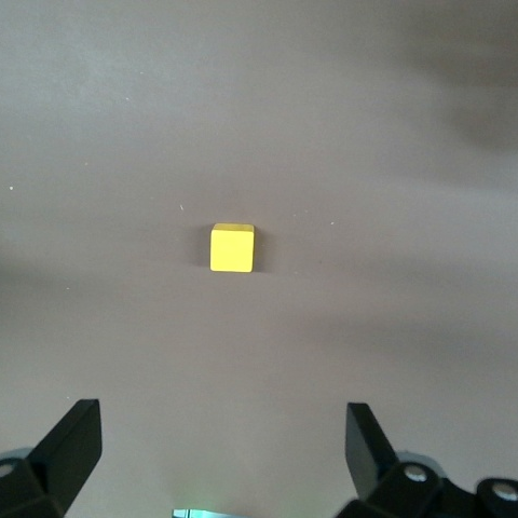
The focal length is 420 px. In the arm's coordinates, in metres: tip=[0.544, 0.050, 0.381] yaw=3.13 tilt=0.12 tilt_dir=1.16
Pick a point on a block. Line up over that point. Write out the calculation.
Block: at (231, 248)
Where the gripper would land: (258, 239)
Error right in the picture ≈ -0.029 m
Error up in the picture ≈ -0.002 m
Picture right, in the arm's axes = (cos(yaw), sin(yaw)) = (cos(3.13), sin(3.13)) = (-1.000, 0.012)
Picture up, in the arm's axes = (-sin(yaw), cos(yaw)) = (-0.012, -1.000)
Move = error right × picture right + error up × picture up = -0.029 × (-1.000, 0.012) + (-0.002) × (-0.012, -1.000) = (0.029, 0.002) m
Target = tip + move = (0.544, 0.050) + (0.029, 0.002) = (0.573, 0.052) m
Distance to move = √(0.029² + 0.002²) = 0.029 m
Lined up before the move (within 0.02 m)? 0.029 ≥ 0.02, so no
